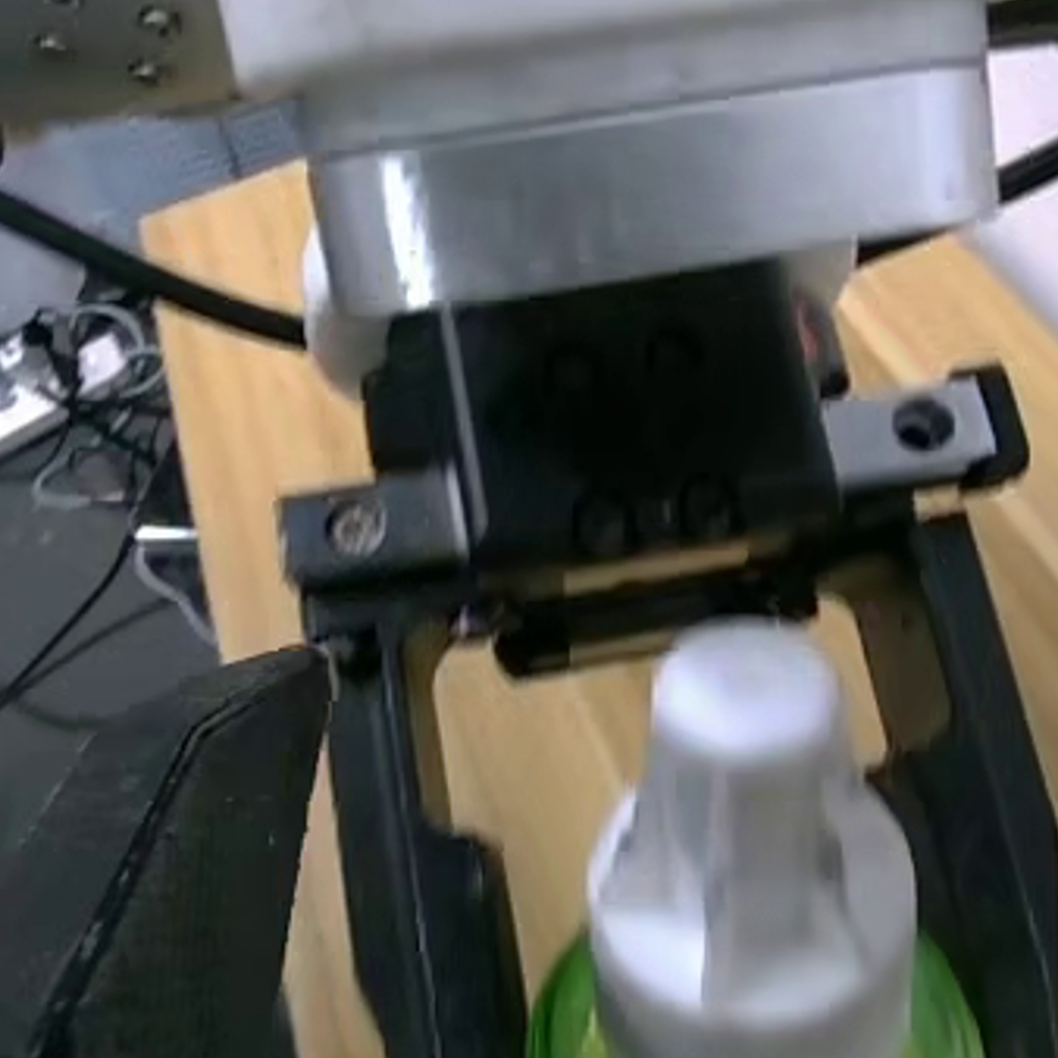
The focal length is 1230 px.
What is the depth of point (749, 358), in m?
0.11
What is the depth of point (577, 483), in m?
0.11
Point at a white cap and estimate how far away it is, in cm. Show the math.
Location: (749, 878)
Edges: (590, 882), (912, 882)
Size in pixels = 912 − 590 = 322 px
Real size ≈ 2.6 cm
Distance from the camera = focal length × real size ÷ size in pixels = 1230 × 2.6 ÷ 322 = 9.9 cm
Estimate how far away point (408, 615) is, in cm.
12.2
